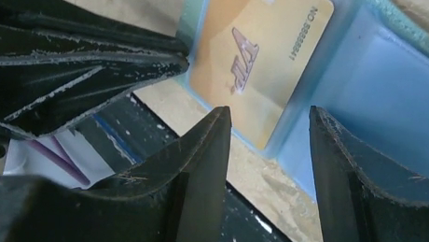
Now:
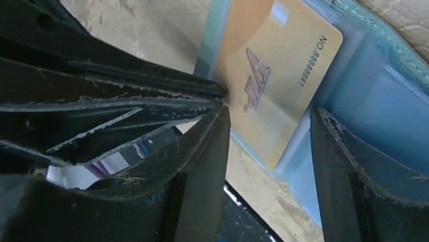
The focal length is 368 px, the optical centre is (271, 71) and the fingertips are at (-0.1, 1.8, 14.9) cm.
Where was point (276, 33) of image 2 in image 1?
[264, 9]
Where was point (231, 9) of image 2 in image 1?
out of view
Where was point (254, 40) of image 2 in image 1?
[240, 19]
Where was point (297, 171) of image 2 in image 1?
[286, 144]
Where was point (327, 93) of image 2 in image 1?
[320, 61]
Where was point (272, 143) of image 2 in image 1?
[261, 124]
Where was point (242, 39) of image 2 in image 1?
[227, 19]
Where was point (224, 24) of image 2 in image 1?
[207, 4]
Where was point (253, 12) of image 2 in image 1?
out of view
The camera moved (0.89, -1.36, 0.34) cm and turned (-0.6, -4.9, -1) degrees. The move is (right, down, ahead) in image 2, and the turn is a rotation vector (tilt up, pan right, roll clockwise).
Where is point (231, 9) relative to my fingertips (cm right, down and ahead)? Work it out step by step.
Same point in image 1: out of view, so can't triangulate
Estimated depth ≈ 16.0 cm
Right of the camera = (x - centre x) · depth / focal length = (231 - 271) · 16.0 / 368 = -1.7 cm
Down from the camera = (y - centre y) · depth / focal length = (9 - 71) · 16.0 / 368 = -2.7 cm
Offset = (right, down, depth) - fingertips = (-1.7, -2.7, 16.0) - (-0.1, 1.8, 14.9) = (-1.6, -4.5, 1.1) cm
Between the fingers? no
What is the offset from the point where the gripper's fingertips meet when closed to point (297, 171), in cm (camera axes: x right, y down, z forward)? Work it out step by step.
Same point in image 1: (286, 144)
Lens distortion: small
With the camera's turn undone = (286, 144) rotated by (0.6, 4.9, 1) degrees = (316, 141)
Disparity in y = 141 - 171 = -30 px
Pixels from centre = 141 - 71 = 70 px
Depth = (focal length · move down - pixels from centre · move ahead) / disparity = (368 · (-1.36) - 70 · 0.34) / (-30) = (-500.48 - 23.8) / (-30) = -524.28 / (-30) = 17.5 cm
Right of the camera = (x - centre x) · depth / focal length = (297 - 271) · 17.5 / 368 = 1.2 cm
Down from the camera = (y - centre y) · depth / focal length = (171 - 71) · 17.5 / 368 = 4.8 cm
Offset = (right, down, depth) - fingertips = (1.2, 4.8, 17.5) - (-0.1, 1.8, 14.9) = (1.3, 3.0, 2.6) cm
Between the fingers? no
